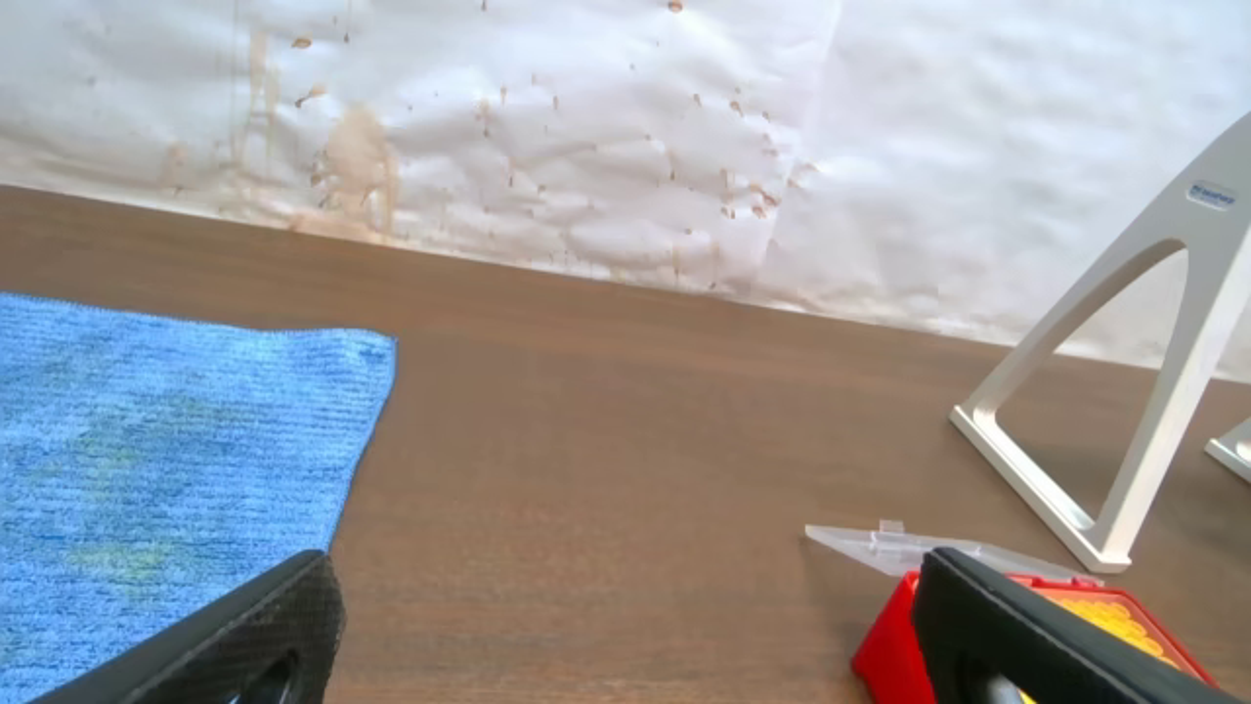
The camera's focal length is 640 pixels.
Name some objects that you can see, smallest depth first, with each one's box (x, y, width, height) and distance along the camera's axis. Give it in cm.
- red plastic box: [852, 571, 364, 133]; 28.0 cm
- blue cloth: [0, 293, 395, 409]; 30.3 cm
- white plastic stand: [950, 115, 301, 458]; 36.9 cm
- white plastic stand: [1206, 418, 45, 63]; 57.5 cm

